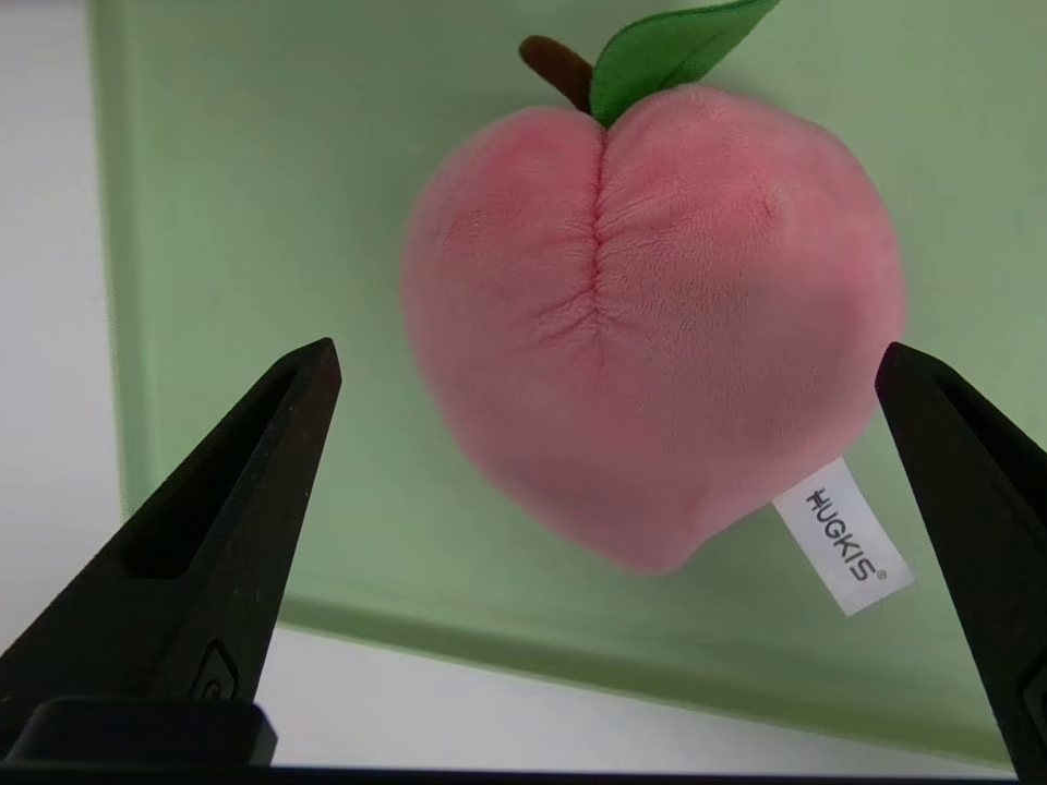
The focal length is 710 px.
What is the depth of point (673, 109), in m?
0.147
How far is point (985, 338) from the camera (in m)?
0.208
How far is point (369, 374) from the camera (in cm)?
25.7
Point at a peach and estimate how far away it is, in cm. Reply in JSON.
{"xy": [648, 328], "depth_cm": 14.9}
